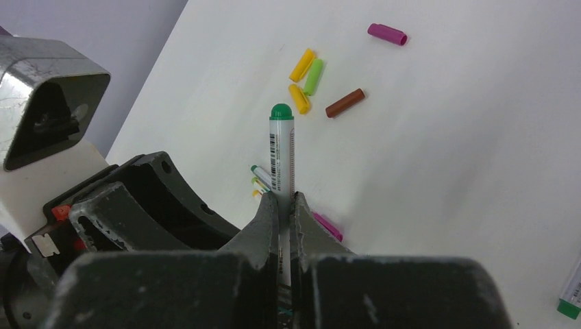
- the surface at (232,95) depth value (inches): 16.8
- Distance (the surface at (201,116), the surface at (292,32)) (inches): 7.3
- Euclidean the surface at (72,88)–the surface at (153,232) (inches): 2.6
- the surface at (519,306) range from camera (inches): 7.5
